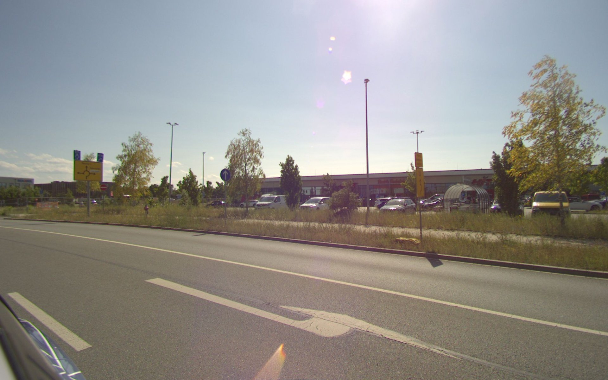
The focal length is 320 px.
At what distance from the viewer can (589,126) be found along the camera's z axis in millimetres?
11580

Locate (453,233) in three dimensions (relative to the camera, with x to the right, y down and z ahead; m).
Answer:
(5.91, 1.65, 12.13)

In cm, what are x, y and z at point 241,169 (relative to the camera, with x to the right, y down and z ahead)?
(-426, -141, 2327)

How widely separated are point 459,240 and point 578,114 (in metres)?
8.68

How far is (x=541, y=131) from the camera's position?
1243cm

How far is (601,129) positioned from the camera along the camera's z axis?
1267 cm

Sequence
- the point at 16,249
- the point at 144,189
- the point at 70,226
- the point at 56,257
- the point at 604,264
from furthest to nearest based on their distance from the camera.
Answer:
the point at 144,189
the point at 70,226
the point at 16,249
the point at 56,257
the point at 604,264

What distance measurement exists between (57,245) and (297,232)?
7.71 m

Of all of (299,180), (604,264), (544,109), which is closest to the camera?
(604,264)

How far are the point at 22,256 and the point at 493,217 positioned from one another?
1655 cm

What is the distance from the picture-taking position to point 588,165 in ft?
40.8

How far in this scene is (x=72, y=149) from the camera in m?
21.7

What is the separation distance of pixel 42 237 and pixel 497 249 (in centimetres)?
1565

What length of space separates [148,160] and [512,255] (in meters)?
32.2

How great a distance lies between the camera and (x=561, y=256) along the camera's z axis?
280 inches

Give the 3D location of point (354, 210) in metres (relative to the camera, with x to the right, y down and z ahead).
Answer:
(3.05, 1.16, 17.53)

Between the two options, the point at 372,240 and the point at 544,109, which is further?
the point at 544,109

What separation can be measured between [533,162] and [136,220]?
19.8 meters

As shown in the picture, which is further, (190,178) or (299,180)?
(190,178)

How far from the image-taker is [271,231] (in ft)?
41.8

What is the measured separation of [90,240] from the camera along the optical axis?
1102cm

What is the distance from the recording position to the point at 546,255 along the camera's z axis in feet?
24.5

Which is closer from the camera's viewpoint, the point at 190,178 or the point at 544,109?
the point at 544,109
